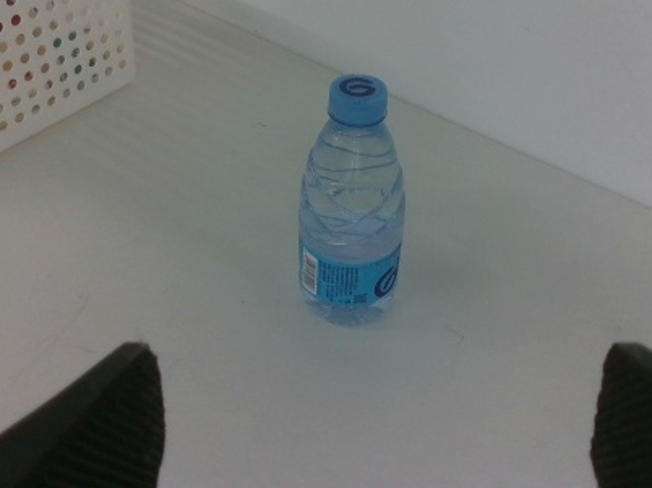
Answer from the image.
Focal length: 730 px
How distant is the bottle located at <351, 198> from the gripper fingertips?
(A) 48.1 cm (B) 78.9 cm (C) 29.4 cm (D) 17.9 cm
C
